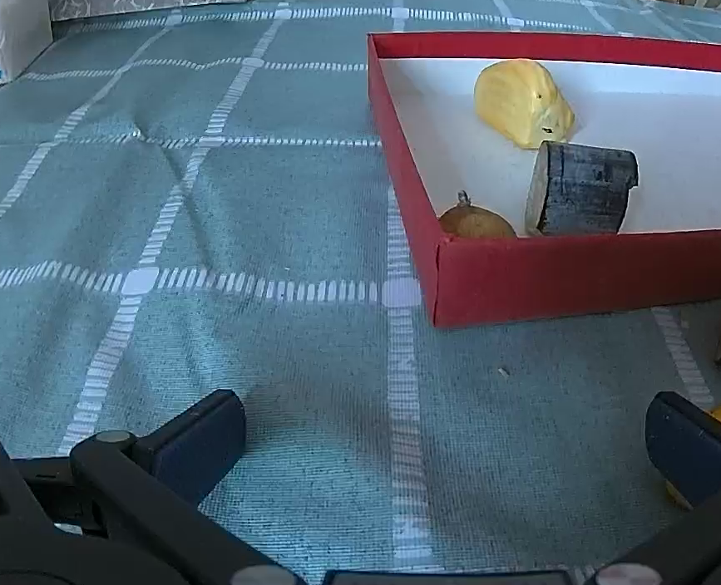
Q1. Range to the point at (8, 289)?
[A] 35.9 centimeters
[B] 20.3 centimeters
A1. B

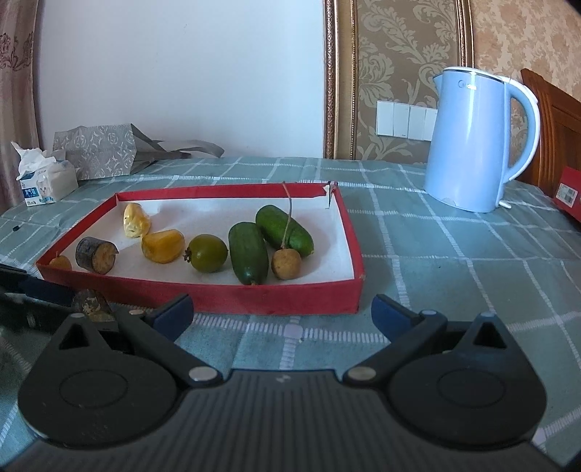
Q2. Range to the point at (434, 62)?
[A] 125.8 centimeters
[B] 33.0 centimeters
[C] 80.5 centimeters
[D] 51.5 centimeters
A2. D

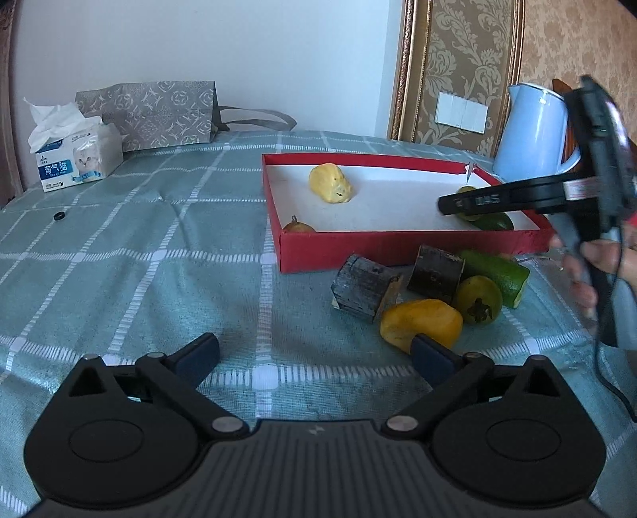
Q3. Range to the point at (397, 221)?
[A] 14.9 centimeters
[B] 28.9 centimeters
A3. B

